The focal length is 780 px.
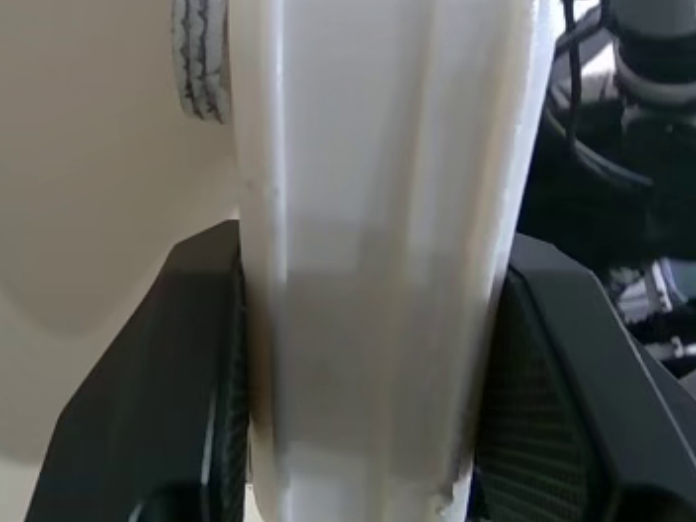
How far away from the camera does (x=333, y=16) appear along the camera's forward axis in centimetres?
6.3

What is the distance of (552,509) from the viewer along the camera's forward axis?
2.60 inches

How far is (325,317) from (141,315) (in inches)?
0.65

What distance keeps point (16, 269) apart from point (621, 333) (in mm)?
101

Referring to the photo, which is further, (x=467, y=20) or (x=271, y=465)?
(x=271, y=465)

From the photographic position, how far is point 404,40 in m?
0.064

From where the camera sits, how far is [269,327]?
74mm

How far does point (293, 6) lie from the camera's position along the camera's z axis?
0.206 feet

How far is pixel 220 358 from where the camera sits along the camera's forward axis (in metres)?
0.064

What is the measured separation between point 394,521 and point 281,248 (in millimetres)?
36

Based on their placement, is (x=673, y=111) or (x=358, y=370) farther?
(x=673, y=111)

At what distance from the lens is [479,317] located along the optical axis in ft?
0.243

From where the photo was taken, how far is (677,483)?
61 mm

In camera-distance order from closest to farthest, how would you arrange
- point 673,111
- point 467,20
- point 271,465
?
point 467,20 < point 271,465 < point 673,111

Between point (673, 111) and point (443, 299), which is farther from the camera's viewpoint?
point (673, 111)

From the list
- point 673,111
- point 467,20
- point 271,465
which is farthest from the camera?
point 673,111

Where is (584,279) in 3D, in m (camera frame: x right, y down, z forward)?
(0.021, 0.002, 0.074)

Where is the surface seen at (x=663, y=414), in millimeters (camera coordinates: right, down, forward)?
(24, 12, 64)

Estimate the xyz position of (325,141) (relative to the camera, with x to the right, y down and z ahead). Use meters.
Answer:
(-0.002, -0.010, 0.066)

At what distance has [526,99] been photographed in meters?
0.065

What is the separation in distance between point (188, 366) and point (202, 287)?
0.034 ft

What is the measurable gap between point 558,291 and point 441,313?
1.0cm

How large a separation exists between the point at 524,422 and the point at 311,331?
2.0cm
